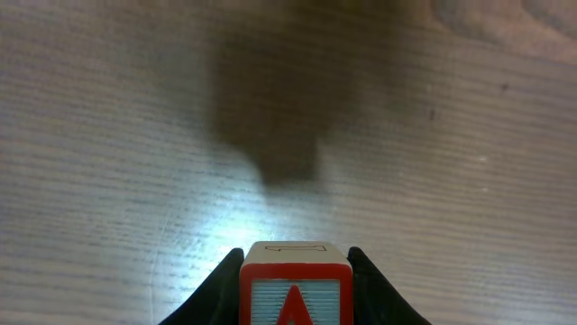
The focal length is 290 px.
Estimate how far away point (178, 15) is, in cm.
11.3
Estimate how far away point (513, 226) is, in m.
0.161
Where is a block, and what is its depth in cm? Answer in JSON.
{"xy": [295, 272], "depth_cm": 7.0}
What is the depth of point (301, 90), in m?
0.127
